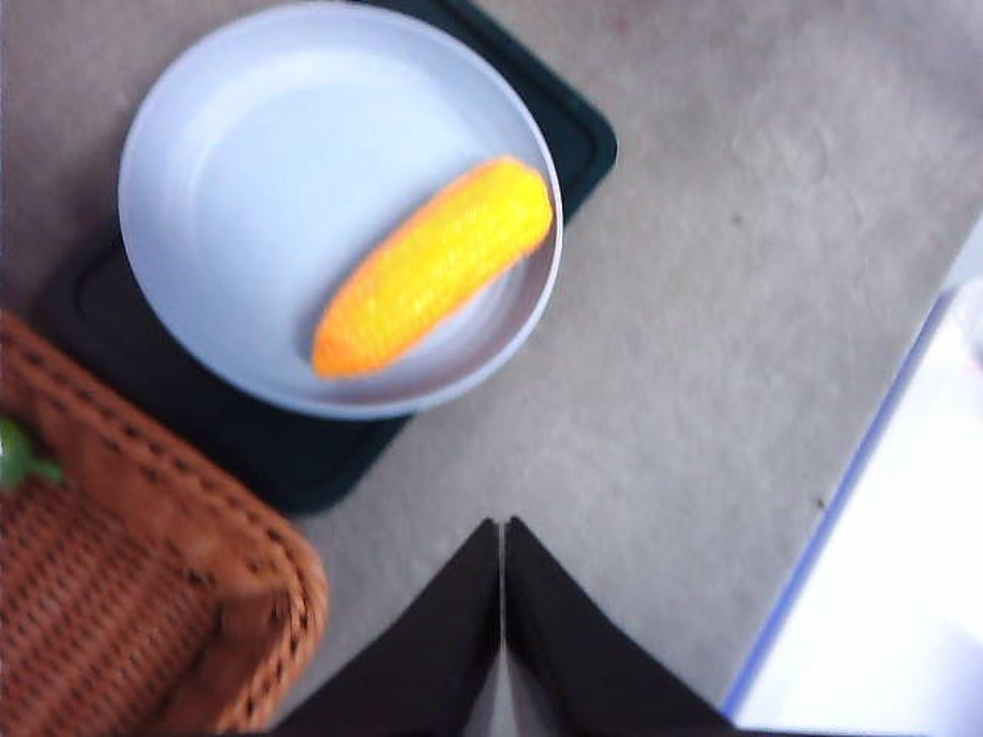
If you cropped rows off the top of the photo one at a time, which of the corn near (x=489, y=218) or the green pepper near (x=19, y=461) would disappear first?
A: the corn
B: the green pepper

A

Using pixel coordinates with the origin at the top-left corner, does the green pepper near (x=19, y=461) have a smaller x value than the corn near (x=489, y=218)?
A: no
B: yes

B

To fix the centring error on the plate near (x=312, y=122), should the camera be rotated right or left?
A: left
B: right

A

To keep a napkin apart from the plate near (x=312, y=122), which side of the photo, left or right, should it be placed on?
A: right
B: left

A

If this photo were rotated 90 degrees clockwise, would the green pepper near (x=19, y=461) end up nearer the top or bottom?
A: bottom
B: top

B

